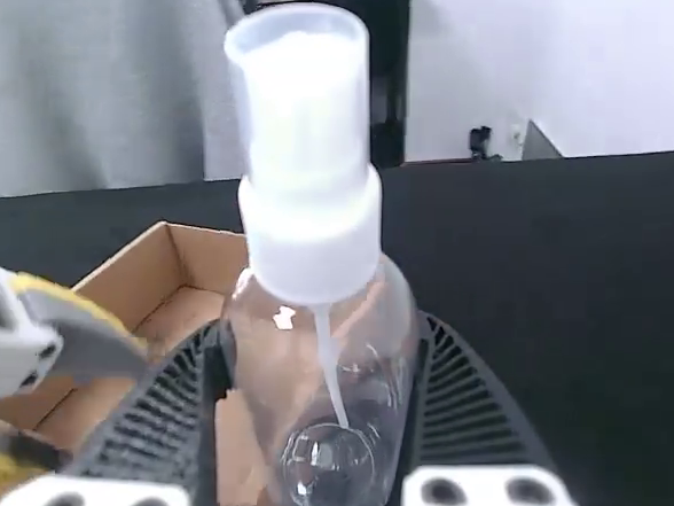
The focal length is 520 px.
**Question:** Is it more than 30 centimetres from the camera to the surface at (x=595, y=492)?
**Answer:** No

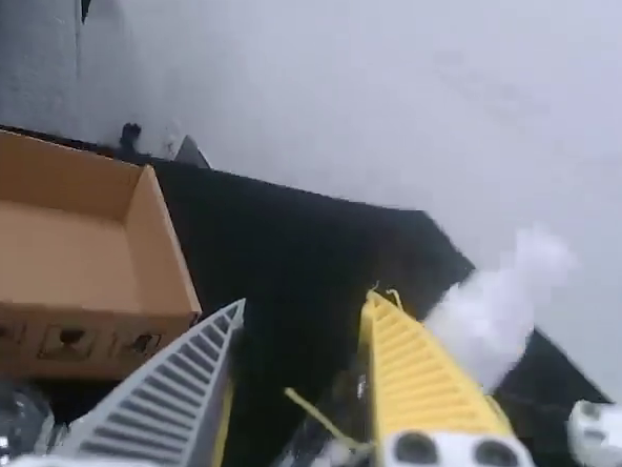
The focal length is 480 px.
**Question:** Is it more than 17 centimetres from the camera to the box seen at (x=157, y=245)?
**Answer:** Yes

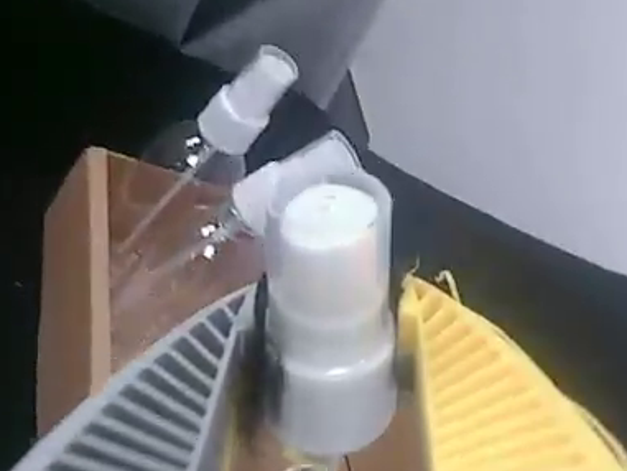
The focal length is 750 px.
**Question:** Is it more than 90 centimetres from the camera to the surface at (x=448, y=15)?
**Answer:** Yes

